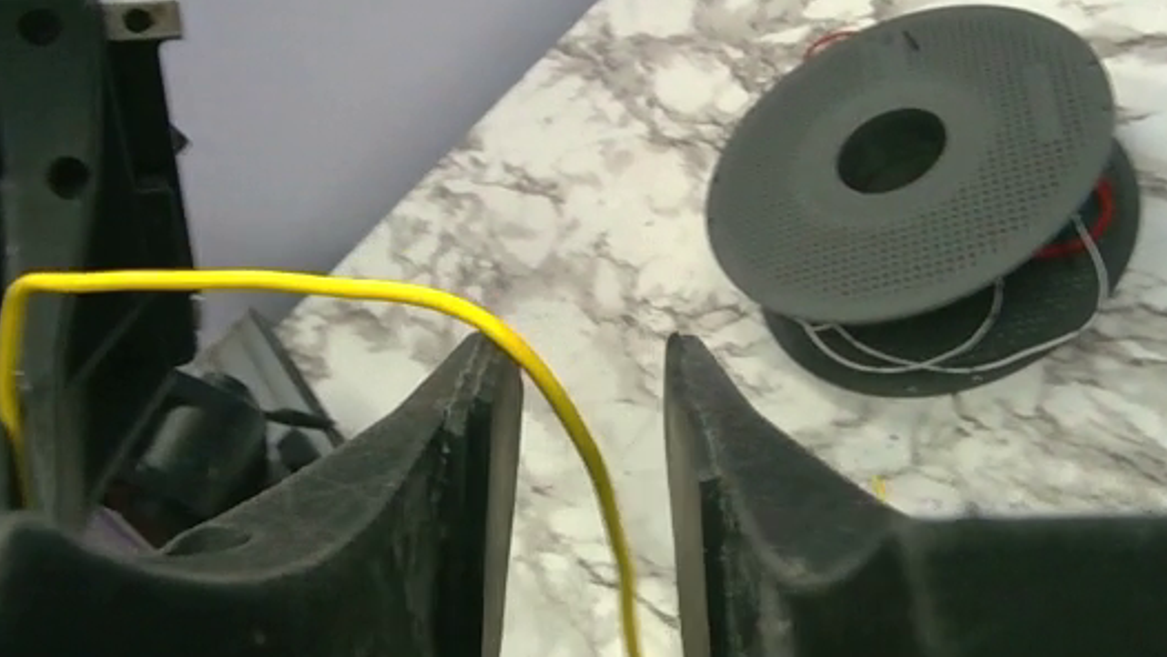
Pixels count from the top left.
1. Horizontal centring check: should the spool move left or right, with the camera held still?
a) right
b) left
b)
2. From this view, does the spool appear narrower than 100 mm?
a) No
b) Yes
a)
